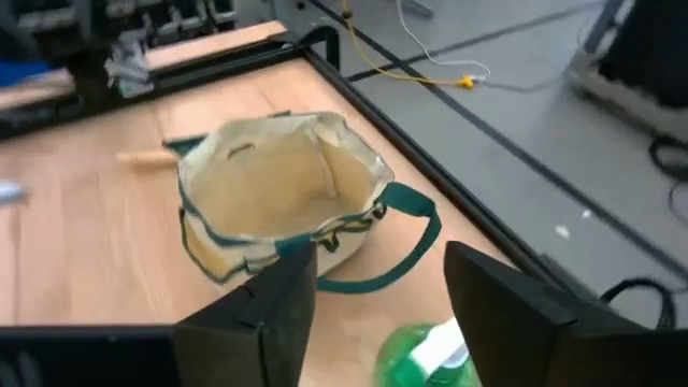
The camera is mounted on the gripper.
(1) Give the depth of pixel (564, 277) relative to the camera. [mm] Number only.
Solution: 379
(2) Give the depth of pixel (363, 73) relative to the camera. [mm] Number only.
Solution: 2248
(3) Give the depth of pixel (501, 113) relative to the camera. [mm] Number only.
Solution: 1969
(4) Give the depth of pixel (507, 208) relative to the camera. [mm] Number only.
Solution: 1521
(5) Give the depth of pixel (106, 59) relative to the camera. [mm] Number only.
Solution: 544
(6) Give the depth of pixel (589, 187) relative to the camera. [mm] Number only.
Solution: 1599
